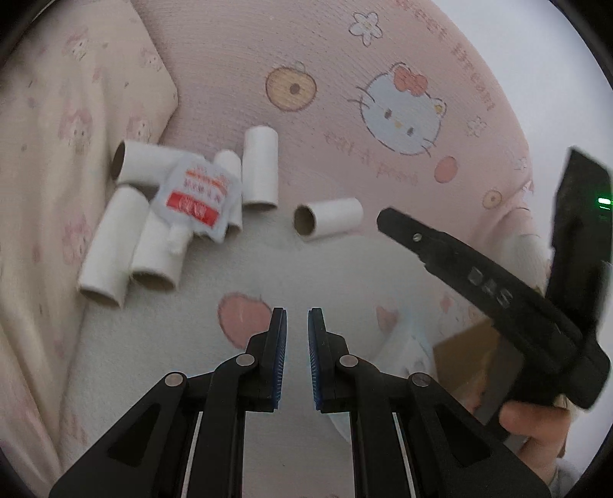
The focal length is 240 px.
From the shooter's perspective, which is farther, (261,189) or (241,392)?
(261,189)

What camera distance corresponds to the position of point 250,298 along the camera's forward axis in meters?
0.23

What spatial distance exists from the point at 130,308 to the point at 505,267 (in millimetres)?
721

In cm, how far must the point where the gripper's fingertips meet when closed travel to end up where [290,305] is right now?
12.2

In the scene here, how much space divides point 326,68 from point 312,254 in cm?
26.0

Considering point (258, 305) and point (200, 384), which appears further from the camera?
point (258, 305)

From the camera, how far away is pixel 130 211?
16.8 centimetres

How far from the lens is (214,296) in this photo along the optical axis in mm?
216

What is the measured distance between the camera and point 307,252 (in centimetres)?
30.3

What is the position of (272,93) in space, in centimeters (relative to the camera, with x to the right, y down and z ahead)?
(-4.0, -21.2, 25.4)

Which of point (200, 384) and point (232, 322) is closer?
point (200, 384)

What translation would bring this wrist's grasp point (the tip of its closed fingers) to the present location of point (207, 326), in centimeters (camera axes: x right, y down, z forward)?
(-8.7, 3.0, 6.6)

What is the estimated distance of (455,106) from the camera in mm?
299

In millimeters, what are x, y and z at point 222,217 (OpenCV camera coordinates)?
(-78, -37, 216)

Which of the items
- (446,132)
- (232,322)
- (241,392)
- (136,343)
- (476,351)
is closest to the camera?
(241,392)

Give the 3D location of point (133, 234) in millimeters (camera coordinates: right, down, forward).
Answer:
(-146, -18, 165)

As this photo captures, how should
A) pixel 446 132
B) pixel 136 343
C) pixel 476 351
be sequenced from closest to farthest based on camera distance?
pixel 136 343 → pixel 476 351 → pixel 446 132

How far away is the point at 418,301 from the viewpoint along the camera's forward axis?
1.200 ft

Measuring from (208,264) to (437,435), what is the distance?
0.768ft

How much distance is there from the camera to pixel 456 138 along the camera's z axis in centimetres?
35.2

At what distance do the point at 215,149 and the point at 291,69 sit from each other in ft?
0.49

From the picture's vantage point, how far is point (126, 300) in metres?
0.17

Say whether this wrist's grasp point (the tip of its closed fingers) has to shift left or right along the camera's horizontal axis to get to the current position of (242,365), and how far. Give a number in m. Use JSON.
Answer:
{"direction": "left", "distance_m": 0.020}

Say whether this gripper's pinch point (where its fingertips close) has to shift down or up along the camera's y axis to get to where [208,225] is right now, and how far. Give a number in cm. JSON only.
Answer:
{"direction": "up", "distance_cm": 6.2}

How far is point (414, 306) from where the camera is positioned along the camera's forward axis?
1.161 ft

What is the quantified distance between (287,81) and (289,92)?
1.7cm

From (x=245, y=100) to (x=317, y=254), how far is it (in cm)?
22.8
